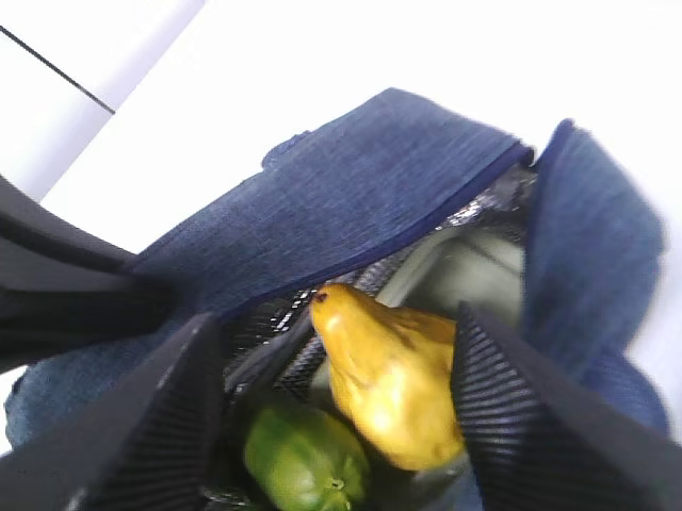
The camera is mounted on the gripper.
The lunch box at (458,272) and pixel (53,146) are 541 millimetres apart.
Of pixel (487,259) and pixel (555,99), nearest the camera position is pixel (487,259).
The lunch box at (458,272) appears at a camera distance of 293 millimetres.
The direct distance between pixel (517,422) and pixel (61,50) works out to 668 millimetres.
Straight-line distance, pixel (31,80) to pixel (487,259): 543 millimetres.
